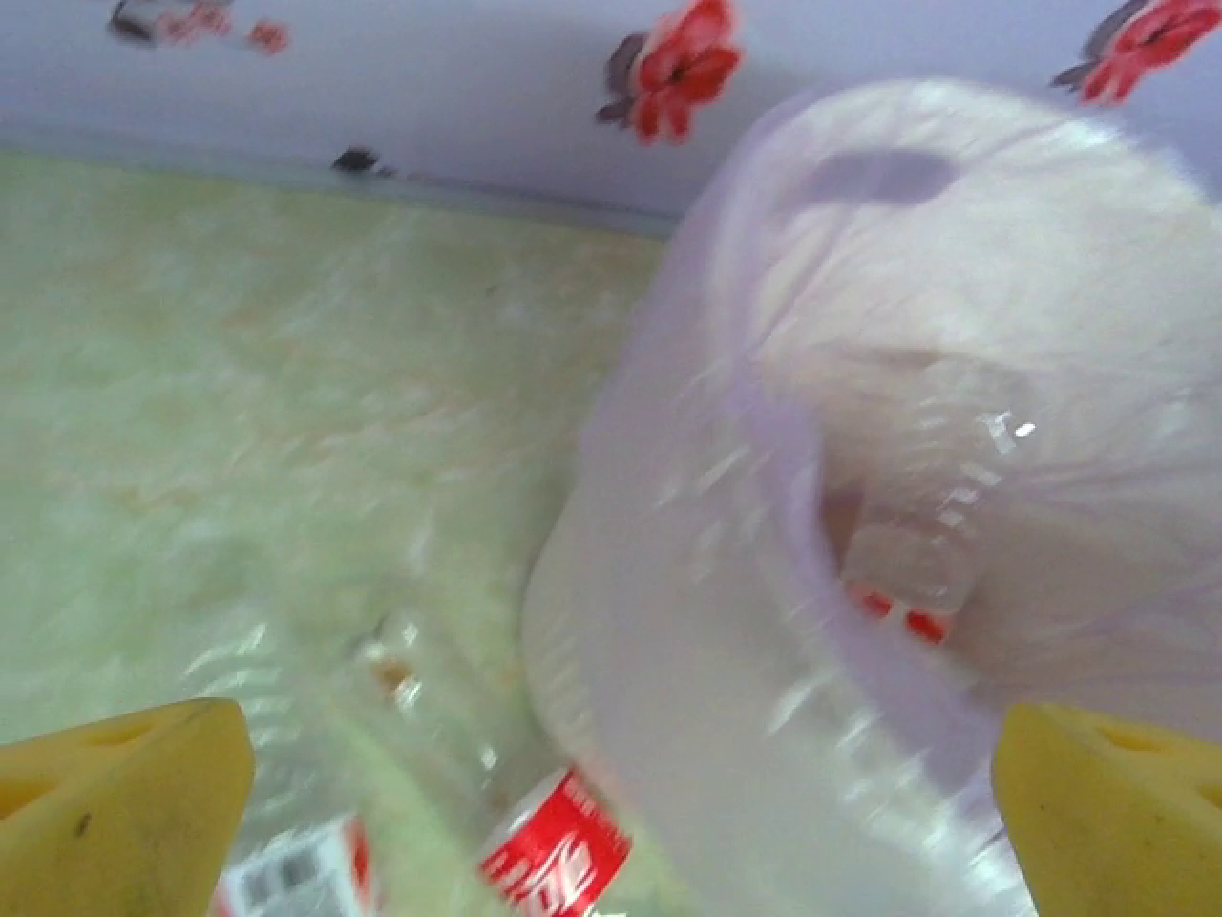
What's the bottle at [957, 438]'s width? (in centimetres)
5.6cm
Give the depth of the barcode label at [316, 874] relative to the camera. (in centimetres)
29.9cm
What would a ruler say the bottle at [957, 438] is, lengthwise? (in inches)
5.2in
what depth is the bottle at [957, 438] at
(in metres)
0.372m
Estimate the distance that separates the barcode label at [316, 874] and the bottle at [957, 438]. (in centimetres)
34.9cm
